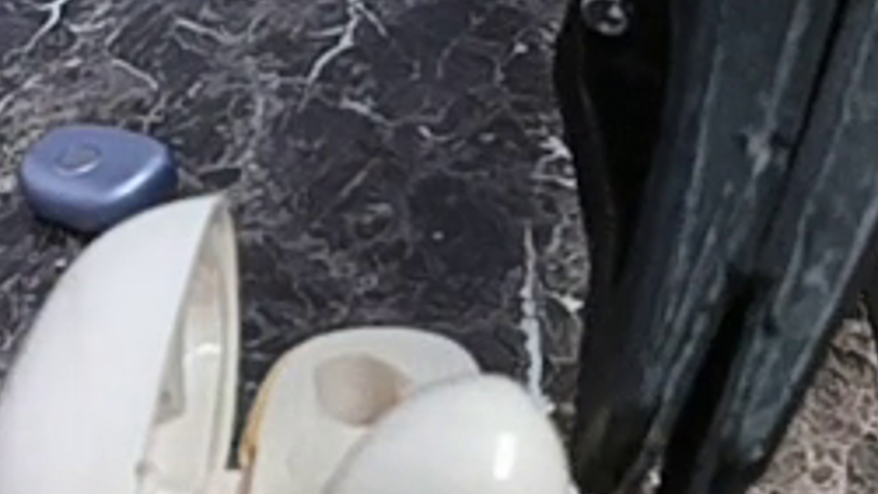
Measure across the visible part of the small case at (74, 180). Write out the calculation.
Physical size ≈ 6.1 cm
Endpoints: (19, 180), (176, 180)
Size in the image = 176 - 19 = 157 px
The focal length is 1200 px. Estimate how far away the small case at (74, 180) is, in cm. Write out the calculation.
Depth = focal length · physical size / size in the image = 1200 · 6.1 / 157 = 46.6 cm
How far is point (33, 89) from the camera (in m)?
0.55
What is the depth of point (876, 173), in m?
0.09
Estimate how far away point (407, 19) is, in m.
0.60
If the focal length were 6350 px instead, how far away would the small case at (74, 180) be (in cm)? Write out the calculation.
Depth = focal length · physical size / size in the image = 6350 · 6.1 / 157 = 246.7 cm
